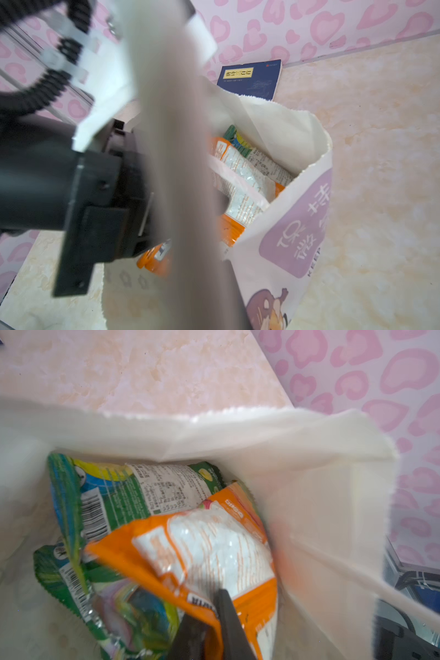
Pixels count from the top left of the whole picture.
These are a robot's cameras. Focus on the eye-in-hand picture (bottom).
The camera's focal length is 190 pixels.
Question: Please identify which of the orange pouch seen at (202, 547) and the green pouch seen at (122, 498) is closest to the gripper fingertips.
Answer: orange pouch

